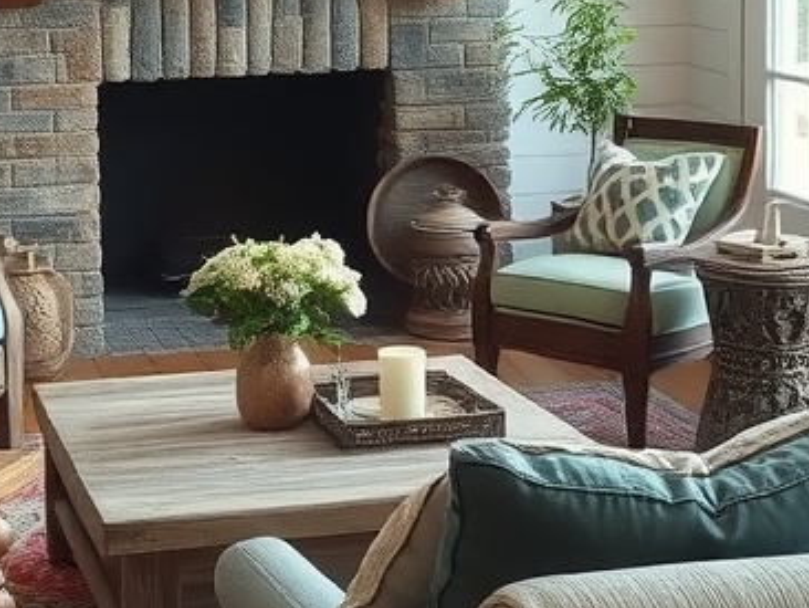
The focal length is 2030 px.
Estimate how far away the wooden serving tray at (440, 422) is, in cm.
390.4
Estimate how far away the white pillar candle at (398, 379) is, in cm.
392.6
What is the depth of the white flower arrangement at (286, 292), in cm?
385.5
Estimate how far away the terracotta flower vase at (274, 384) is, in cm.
397.7
